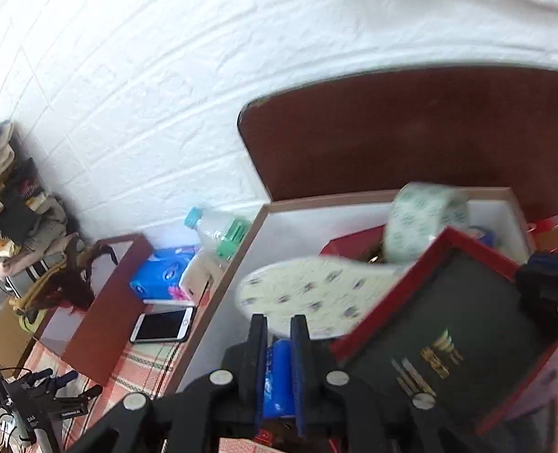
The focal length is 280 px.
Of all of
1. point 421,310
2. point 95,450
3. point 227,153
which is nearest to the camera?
point 95,450

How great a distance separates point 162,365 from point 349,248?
29.8 centimetres

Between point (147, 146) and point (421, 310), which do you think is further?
point (147, 146)

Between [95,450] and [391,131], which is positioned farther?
[391,131]

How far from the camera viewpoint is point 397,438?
58 millimetres

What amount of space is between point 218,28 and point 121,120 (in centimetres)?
18.6

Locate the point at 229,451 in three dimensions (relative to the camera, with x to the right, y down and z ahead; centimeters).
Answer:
(-5.2, 23.0, 21.6)

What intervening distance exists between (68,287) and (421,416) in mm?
529

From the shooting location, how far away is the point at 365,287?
173mm

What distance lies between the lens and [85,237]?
54.1 centimetres

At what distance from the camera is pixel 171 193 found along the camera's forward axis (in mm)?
385

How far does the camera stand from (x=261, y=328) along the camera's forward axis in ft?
0.350

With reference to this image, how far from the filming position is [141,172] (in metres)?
0.370

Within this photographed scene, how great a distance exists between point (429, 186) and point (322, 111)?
120 mm

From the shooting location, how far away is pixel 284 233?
0.339m

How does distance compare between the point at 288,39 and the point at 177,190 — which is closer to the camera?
the point at 288,39

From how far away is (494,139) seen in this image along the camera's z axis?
0.200 m

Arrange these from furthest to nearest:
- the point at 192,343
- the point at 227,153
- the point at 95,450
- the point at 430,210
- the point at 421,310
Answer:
the point at 227,153 → the point at 192,343 → the point at 430,210 → the point at 421,310 → the point at 95,450

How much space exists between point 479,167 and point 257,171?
239 millimetres

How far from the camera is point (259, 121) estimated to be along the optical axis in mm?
272

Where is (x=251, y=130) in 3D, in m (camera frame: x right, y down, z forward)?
(-0.028, -0.100, 0.281)

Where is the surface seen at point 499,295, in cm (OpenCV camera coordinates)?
(13.4, 3.8, 12.7)
